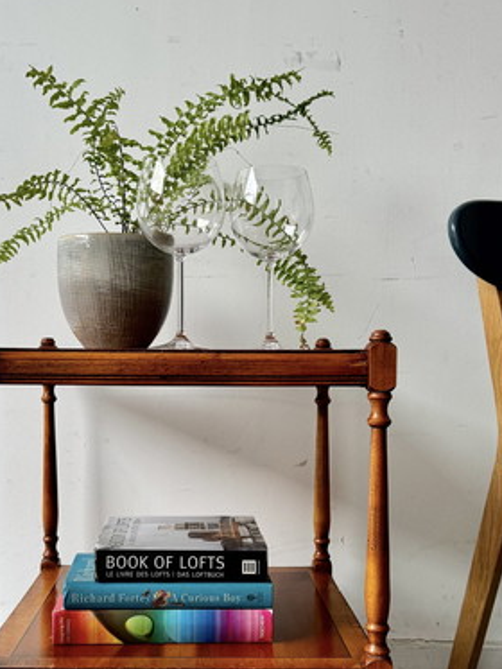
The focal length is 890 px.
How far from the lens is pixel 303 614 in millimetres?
1109

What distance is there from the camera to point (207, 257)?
4.77ft

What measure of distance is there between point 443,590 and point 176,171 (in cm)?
83

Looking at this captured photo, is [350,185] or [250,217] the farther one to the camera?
[350,185]

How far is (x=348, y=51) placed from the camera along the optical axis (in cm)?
147

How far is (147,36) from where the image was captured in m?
1.46

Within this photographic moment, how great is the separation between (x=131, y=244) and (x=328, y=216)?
1.65ft

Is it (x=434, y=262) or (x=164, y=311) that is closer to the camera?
(x=164, y=311)

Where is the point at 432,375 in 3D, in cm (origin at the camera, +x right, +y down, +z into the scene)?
(30, 7, 147)

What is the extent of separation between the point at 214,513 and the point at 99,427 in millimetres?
237

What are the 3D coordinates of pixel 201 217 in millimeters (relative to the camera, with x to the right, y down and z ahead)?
(-60, -138, 1076)

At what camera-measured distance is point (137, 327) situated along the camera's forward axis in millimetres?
1053

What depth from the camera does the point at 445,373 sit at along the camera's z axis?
147 cm

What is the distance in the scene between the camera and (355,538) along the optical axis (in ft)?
4.77

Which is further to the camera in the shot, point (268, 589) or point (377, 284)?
point (377, 284)

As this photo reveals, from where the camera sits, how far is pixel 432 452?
146 cm

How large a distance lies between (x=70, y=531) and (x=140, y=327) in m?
0.53

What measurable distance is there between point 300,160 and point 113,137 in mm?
459

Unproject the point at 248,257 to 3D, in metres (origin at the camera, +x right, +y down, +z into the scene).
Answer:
(-0.01, -0.12, 1.45)

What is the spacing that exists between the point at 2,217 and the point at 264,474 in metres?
0.60

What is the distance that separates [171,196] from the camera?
1.05m
